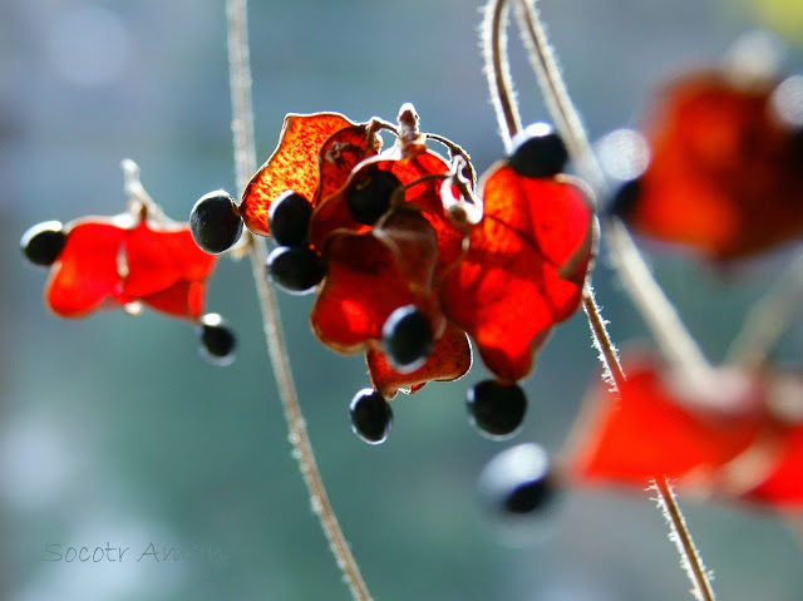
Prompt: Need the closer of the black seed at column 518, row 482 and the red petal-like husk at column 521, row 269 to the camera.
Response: The black seed, it seems.

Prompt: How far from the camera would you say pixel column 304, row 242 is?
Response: The depth is 12.5 centimeters.

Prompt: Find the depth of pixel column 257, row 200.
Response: About 13.6 centimeters from the camera.

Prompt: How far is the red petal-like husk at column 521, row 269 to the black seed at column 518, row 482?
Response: Close to 3.2 centimeters.

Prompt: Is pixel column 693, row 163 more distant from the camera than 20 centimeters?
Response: no

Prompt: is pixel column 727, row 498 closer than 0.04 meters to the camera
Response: no

